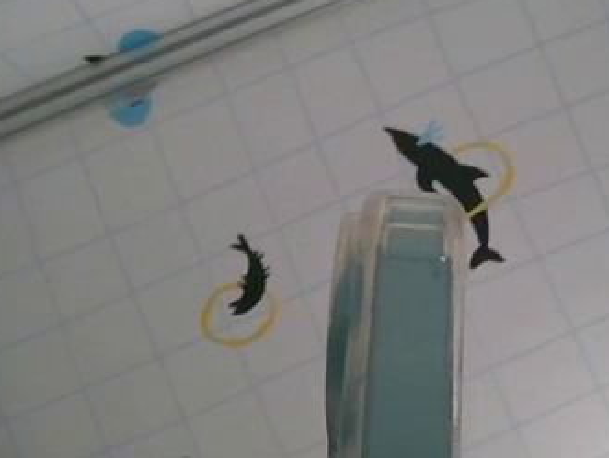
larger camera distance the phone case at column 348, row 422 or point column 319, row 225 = Point column 319, row 225.
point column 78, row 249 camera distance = 797 millimetres.
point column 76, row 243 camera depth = 798 millimetres.
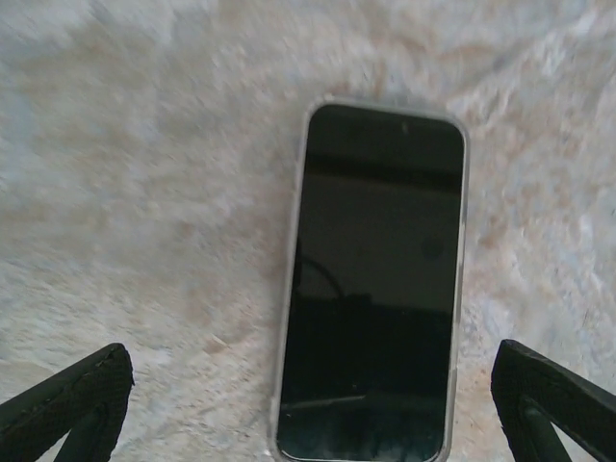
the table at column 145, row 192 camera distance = 156 millimetres.
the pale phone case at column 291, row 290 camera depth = 150 millimetres.
